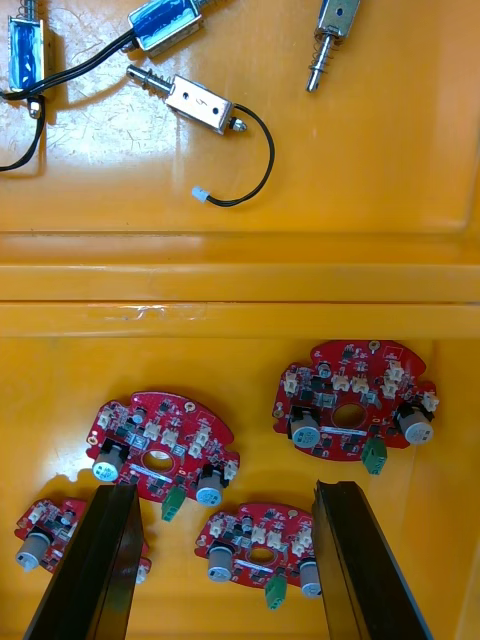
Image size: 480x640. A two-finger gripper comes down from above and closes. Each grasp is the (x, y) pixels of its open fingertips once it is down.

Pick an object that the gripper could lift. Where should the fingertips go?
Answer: [[173, 138], [204, 62]]

